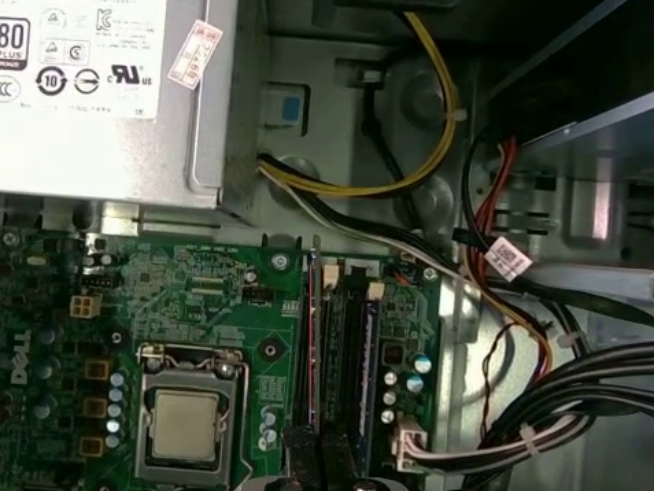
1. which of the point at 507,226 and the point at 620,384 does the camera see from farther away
Between the point at 507,226 and the point at 620,384, the more distant from the lens is the point at 507,226.
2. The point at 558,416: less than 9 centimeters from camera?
No.
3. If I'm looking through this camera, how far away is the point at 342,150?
The range from the camera to the point at 342,150 is 27.5 centimeters.
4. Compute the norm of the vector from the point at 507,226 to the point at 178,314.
The point at 507,226 and the point at 178,314 sit about 16.7 centimeters from each other.
